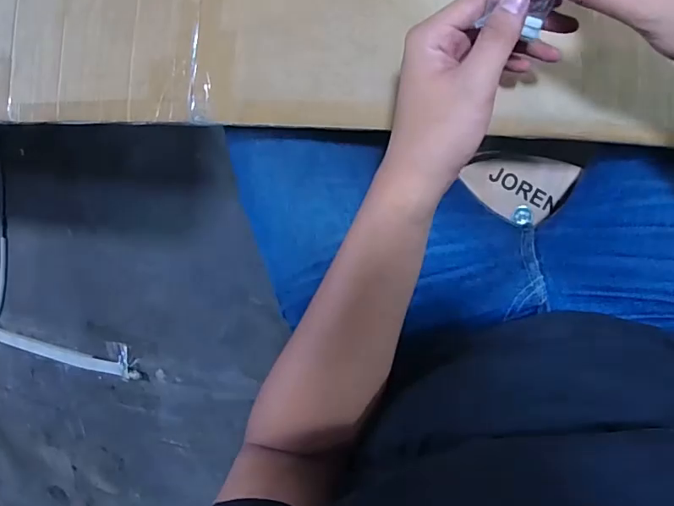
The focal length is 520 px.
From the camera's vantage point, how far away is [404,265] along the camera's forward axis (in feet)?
1.15

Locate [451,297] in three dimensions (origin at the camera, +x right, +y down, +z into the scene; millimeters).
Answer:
(94, 38, 426)

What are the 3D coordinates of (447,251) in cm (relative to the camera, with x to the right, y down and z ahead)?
(9.6, 0.0, 44.8)

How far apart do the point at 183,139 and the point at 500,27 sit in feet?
3.49

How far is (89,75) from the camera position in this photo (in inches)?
18.71

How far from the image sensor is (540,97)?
14.95 inches

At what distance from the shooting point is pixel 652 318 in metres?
0.37

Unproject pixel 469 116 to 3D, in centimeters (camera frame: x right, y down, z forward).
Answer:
(7.6, -7.9, 28.8)

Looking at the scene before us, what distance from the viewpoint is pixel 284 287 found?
50.4 centimetres

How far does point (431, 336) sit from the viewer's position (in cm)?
40.9

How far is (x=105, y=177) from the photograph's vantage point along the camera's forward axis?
51.93 inches

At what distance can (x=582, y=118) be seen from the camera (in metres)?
0.38

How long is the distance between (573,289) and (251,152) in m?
0.33

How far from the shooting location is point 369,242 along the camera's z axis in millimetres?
335
